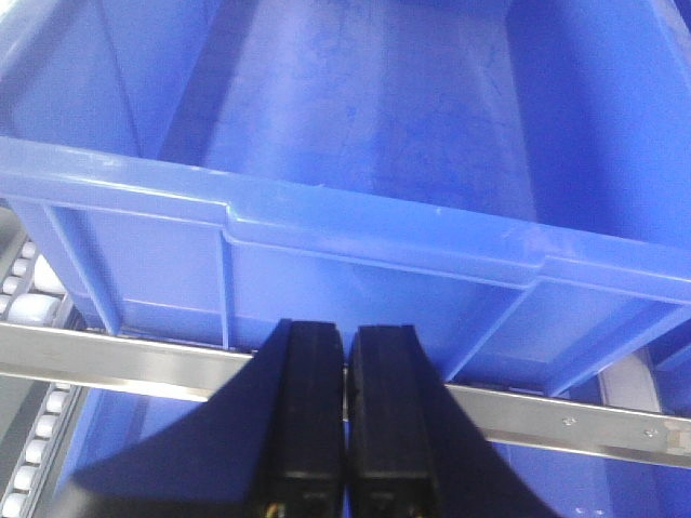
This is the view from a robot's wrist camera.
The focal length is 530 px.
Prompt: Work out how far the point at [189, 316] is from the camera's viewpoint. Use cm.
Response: Roughly 29.9 centimeters.

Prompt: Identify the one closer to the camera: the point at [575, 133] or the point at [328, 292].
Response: The point at [328, 292] is closest.

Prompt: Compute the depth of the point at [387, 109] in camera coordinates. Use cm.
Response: About 48.7 centimeters.

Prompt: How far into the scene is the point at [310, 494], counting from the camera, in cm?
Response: I'd estimate 7.9 centimeters.

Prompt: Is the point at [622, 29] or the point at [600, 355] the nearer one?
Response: The closer one is the point at [600, 355].

